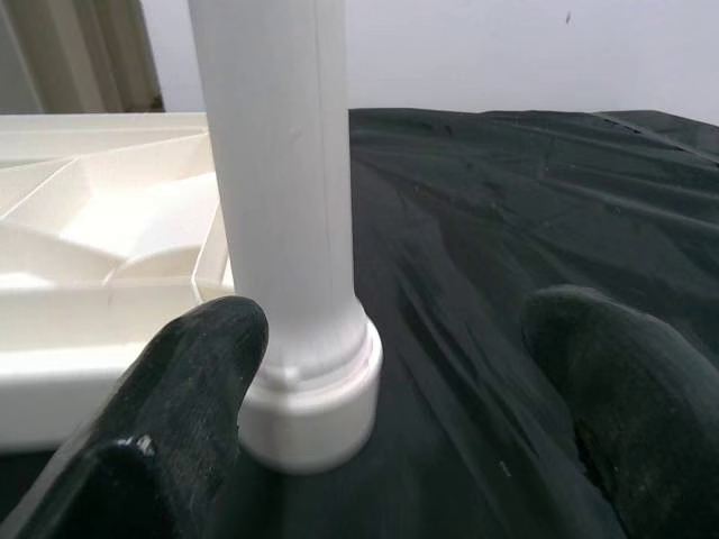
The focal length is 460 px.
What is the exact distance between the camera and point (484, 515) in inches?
5.30

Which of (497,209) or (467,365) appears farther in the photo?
(497,209)

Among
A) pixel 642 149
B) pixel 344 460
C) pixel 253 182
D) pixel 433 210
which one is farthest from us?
pixel 642 149

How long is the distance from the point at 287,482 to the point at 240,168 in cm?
10.0

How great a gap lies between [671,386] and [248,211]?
0.304 ft

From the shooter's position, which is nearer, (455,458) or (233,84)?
(233,84)

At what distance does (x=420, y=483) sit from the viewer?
14.5 centimetres

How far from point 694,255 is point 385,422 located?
239mm

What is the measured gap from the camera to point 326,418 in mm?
139

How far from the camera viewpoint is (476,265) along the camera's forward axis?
0.272 meters

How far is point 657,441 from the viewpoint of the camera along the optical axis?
0.204 ft

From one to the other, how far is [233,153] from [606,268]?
240 millimetres

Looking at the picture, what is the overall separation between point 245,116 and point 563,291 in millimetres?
78

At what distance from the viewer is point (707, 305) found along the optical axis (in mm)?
231

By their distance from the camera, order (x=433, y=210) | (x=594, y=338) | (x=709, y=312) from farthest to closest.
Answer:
(x=433, y=210), (x=709, y=312), (x=594, y=338)

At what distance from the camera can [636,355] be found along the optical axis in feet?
0.224

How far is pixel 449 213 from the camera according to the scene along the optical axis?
339 mm

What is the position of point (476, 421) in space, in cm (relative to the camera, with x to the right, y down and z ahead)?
(4.3, 5.8, 16.6)

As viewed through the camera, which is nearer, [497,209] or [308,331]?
[308,331]

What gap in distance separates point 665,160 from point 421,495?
0.468 meters

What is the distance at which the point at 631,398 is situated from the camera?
6.7 cm

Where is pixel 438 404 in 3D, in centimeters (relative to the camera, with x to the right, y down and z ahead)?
(3.1, 5.4, 17.4)

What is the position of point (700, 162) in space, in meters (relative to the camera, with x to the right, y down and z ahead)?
(0.346, -0.103, 0.459)
